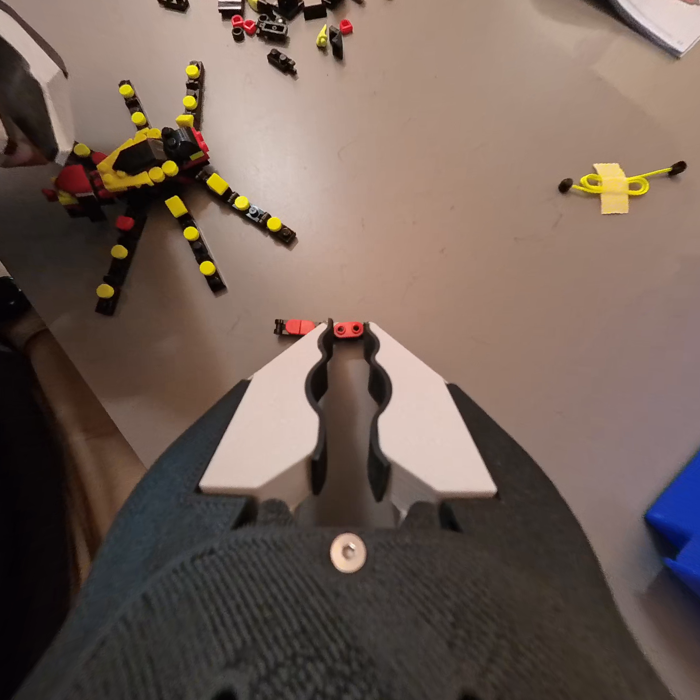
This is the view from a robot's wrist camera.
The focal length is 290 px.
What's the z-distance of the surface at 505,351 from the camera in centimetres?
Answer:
Roughly 16 cm
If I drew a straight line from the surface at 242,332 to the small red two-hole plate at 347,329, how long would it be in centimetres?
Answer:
Roughly 6 cm
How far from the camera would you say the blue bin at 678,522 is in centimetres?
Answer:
Roughly 13 cm
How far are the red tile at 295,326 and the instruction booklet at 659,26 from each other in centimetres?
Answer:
Roughly 32 cm
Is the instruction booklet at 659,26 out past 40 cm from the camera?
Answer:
No
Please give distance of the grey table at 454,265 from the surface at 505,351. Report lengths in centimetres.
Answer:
Roughly 6 cm
